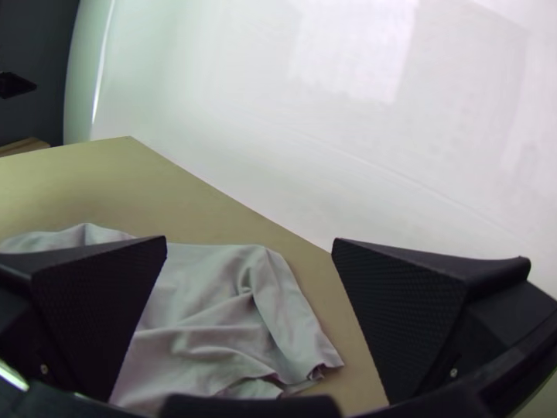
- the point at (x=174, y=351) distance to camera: 261 millimetres
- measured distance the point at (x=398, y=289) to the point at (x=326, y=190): 509 millimetres
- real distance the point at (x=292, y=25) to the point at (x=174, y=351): 636 millimetres
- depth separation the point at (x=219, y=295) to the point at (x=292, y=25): 108 millimetres
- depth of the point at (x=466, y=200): 434 millimetres
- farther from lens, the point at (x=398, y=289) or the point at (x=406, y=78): the point at (x=406, y=78)
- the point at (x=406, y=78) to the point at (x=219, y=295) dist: 505 millimetres
